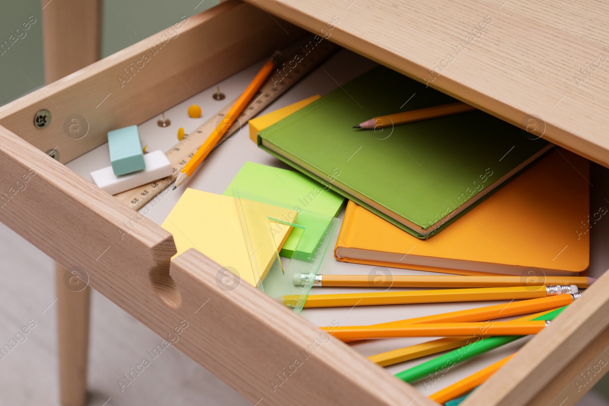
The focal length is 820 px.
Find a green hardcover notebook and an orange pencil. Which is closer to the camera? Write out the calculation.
Green hardcover notebook: pixel (404, 152), depth ≈ 57.3 cm
Orange pencil: pixel (472, 313), depth ≈ 46.6 cm
Compare the depths: 46.6 < 57.3
Closer to the camera: orange pencil
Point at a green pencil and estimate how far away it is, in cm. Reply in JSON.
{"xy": [463, 354], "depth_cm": 44.7}
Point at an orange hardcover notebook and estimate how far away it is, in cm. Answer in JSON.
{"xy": [491, 228], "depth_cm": 52.9}
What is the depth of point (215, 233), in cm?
51.5
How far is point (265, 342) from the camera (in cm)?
41.0
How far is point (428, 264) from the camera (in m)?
0.511
